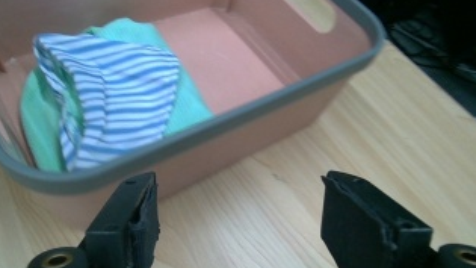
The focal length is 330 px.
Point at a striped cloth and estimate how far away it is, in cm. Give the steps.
Location: (112, 77)
Edges: (57, 103), (178, 69)
Apparent span = √((178 - 57)² + (103 - 69)²) = 126 px
True span ≈ 9.3 cm
Depth = focal length · true span / apparent span = 330 · 9.3 / 126 = 24.4 cm
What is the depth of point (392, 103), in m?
0.34
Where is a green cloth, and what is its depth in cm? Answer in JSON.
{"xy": [124, 31], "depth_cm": 28.7}
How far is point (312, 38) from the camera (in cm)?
29.4
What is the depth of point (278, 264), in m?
0.23
